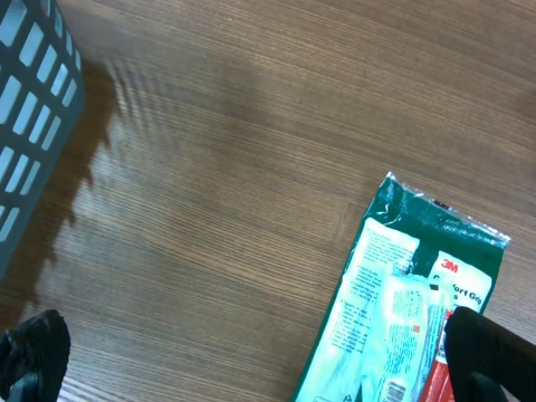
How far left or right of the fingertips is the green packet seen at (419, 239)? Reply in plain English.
For the fingers to line up with the green packet seen at (419, 239), the hand should shift 0.145 meters to the right.
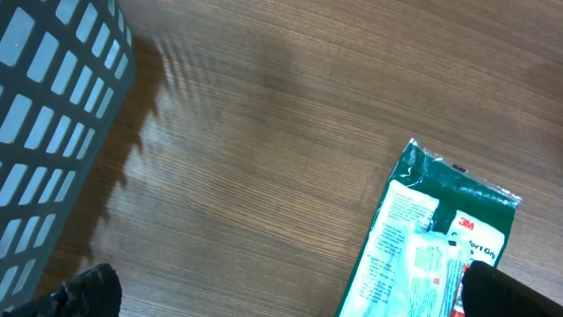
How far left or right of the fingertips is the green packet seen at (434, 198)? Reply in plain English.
For the fingers to line up with the green packet seen at (434, 198), the hand should shift 0.141 meters to the right.
